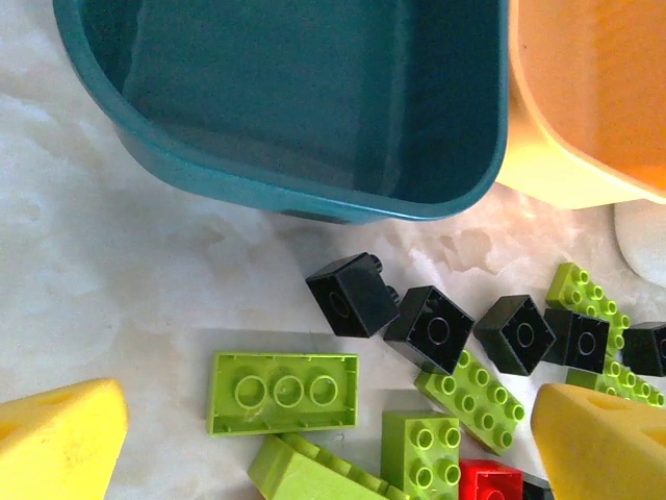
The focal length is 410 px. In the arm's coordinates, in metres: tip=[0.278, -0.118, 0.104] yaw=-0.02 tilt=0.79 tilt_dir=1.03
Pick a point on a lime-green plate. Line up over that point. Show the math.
Lime-green plate: at (283, 391)
Spot straight below the gripper: (238, 375)
Gap right in the picture: about 0.019 m
Gap up in the picture: about -0.007 m
Picture right, in the arm's axes = (cos(yaw), sin(yaw)) = (cos(-0.02), sin(-0.02)) = (1.000, -0.020)
Picture up, in the arm's axes = (-sin(yaw), cos(yaw)) = (0.020, 1.000)
Move = gap right * picture right + gap up * picture up = 0.019 * (1.000, -0.020) + (-0.007) * (0.020, 1.000) = (0.019, -0.007) m
Goal = tip + move = (0.278, -0.118) + (0.019, -0.007) = (0.297, -0.125) m
Distance to move = sqrt(0.019^2 + (-0.007)^2) = 0.02025 m
Lined up already (within 0.02 m)? 0.02025 >= 0.02, so no
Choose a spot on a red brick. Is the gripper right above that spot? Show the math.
Red brick: at (488, 481)
Spot straight below the gripper: (238, 375)
Gap right in the picture: about 0.122 m
Gap up in the picture: about -0.054 m
Picture right, in the arm's axes = (cos(yaw), sin(yaw)) = (cos(-0.02), sin(-0.02)) = (1.000, -0.020)
Picture up, in the arm's axes = (-sin(yaw), cos(yaw)) = (0.020, 1.000)
Move = gap right * picture right + gap up * picture up = 0.122 * (1.000, -0.020) + (-0.054) * (0.020, 1.000) = (0.121, -0.056) m
Goal = tip + move = (0.278, -0.118) + (0.121, -0.056) = (0.399, -0.174) m
Distance to move = sqrt(0.121^2 + (-0.056)^2) = 0.133 m
Lined up (within 0.02 m)? 0.133 >= 0.02, so no
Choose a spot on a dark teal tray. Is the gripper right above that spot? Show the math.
Dark teal tray: at (291, 103)
Spot straight below the gripper: (238, 375)
Gap right in the picture: about 0.020 m
Gap up in the picture: about 0.128 m
Picture right, in the arm's axes = (cos(yaw), sin(yaw)) = (cos(-0.02), sin(-0.02)) = (1.000, -0.020)
Picture up, in the arm's axes = (-sin(yaw), cos(yaw)) = (0.020, 1.000)
Move = gap right * picture right + gap up * picture up = 0.020 * (1.000, -0.020) + 0.128 * (0.020, 1.000) = (0.023, 0.128) m
Goal = tip + move = (0.278, -0.118) + (0.023, 0.128) = (0.301, 0.010) m
Distance to move = sqrt(0.023^2 + 0.128^2) = 0.130 m
Lined up (within 0.02 m)? 0.130 >= 0.02, so no
